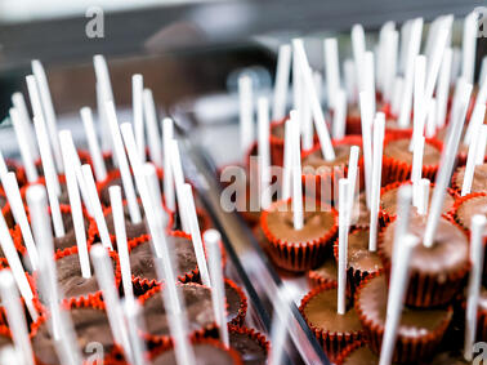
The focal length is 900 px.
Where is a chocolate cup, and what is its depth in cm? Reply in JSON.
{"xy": [325, 334], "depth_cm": 47.2}
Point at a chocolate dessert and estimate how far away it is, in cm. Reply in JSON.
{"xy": [409, 328], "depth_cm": 41.0}
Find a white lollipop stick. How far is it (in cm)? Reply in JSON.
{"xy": [175, 307], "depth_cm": 40.5}
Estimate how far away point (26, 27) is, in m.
0.497
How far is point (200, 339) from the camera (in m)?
0.418
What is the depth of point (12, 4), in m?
0.502
